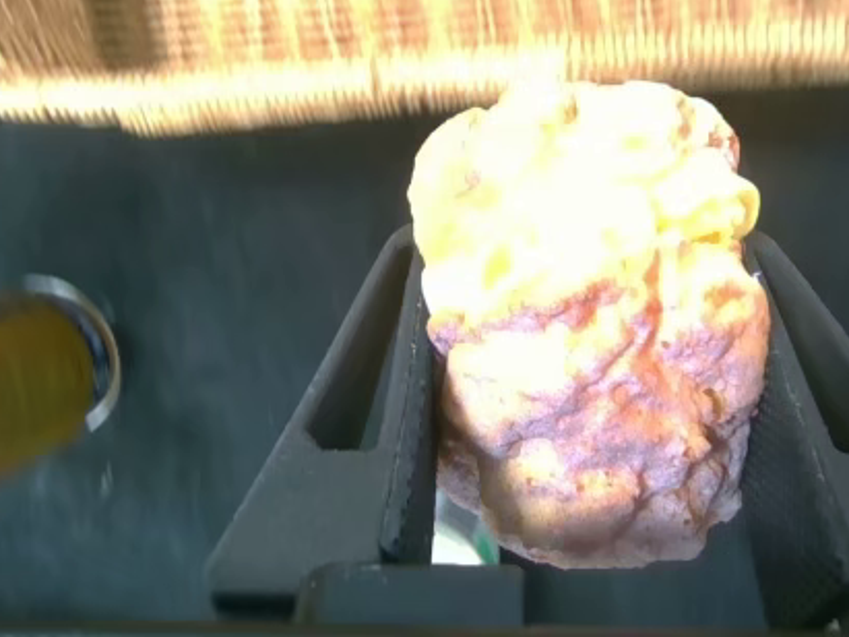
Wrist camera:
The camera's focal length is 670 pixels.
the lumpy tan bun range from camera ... 3.4 inches
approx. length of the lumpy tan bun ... 2.8 inches
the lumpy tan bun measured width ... 1.8 inches
